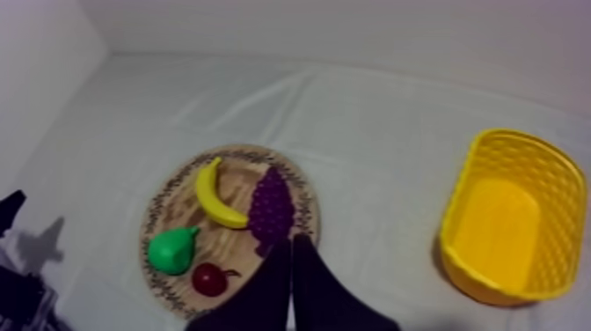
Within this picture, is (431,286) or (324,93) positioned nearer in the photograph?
(431,286)

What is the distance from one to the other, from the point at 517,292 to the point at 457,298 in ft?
0.386

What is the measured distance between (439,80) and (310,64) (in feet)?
0.871

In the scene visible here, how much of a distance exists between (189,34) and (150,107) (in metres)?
0.207

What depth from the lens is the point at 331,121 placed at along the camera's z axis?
0.600m

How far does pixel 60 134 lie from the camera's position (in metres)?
0.776

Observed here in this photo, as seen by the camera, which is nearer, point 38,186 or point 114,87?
point 38,186

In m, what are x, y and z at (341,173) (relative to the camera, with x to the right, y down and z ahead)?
(0.057, 0.011, 0.538)

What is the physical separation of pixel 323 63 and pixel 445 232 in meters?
0.463

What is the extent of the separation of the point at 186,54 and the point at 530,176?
0.821 meters

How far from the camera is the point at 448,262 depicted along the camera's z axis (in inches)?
13.93

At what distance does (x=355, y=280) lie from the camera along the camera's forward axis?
1.448 feet

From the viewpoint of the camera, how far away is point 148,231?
0.538 meters

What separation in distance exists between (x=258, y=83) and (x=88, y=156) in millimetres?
442

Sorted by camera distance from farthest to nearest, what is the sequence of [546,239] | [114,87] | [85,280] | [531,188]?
1. [114,87]
2. [85,280]
3. [531,188]
4. [546,239]

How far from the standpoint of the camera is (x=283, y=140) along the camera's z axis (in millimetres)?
597

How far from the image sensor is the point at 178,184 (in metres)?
0.583

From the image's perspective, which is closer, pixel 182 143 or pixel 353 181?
pixel 353 181

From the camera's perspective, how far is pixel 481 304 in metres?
0.383

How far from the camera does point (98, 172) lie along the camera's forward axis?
0.656 m

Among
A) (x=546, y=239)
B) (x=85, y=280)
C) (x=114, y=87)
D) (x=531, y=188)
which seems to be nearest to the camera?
(x=546, y=239)

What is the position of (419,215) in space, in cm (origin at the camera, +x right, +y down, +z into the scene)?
(16.6, 7.0, 47.3)

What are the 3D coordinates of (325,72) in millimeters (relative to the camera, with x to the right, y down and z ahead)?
(41, -190, 672)
